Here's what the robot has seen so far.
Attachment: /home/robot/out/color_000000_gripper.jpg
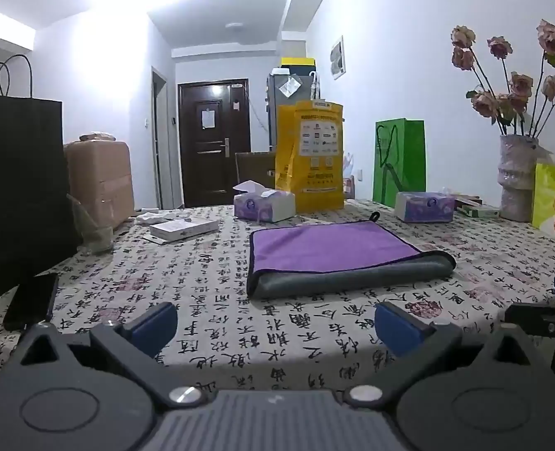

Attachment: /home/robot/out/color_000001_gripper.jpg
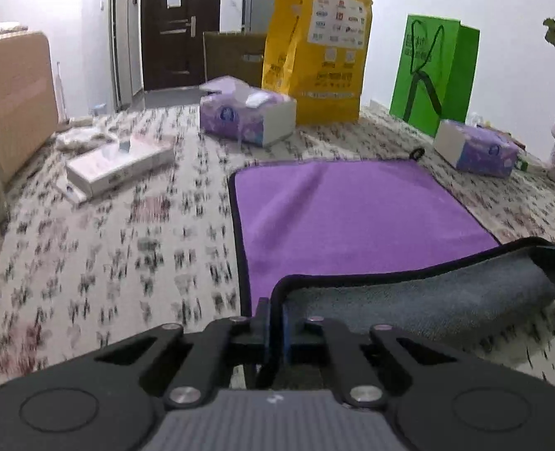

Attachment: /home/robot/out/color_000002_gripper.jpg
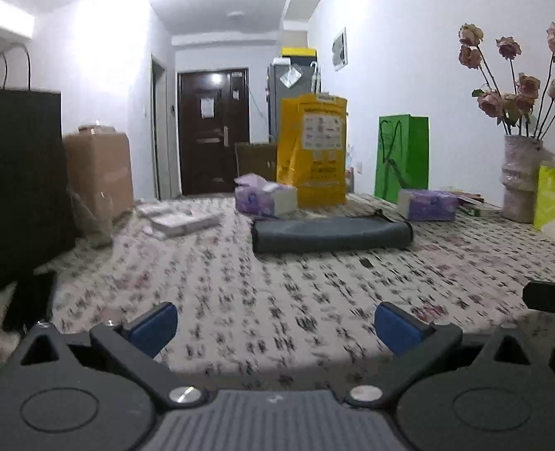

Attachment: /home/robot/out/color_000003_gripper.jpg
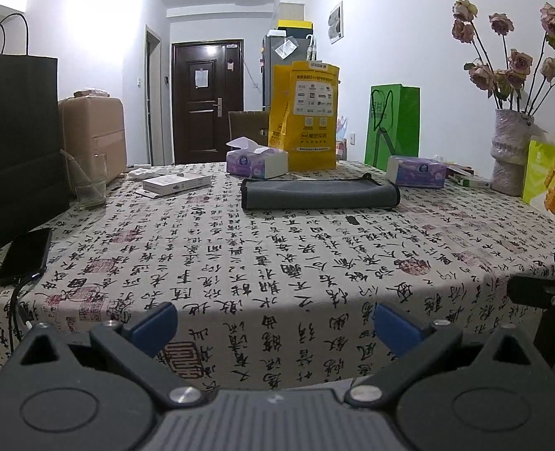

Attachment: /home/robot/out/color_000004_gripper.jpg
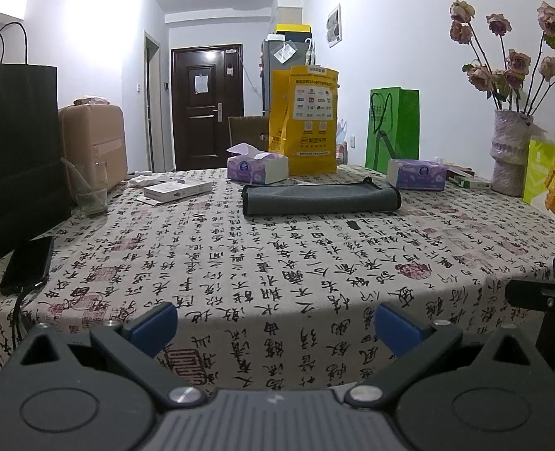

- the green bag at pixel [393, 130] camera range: 84.1 centimetres
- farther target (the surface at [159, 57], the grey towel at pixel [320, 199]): The surface at [159, 57]
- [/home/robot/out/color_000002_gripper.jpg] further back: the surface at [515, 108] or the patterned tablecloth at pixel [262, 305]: The surface at [515, 108]
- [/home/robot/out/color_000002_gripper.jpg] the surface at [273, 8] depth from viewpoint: 331.6 centimetres
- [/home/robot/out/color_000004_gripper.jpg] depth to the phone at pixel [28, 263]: 32.6 centimetres
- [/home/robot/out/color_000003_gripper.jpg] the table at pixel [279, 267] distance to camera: 34.1 centimetres
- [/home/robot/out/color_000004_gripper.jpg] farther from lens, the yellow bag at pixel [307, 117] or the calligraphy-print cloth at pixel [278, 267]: The yellow bag
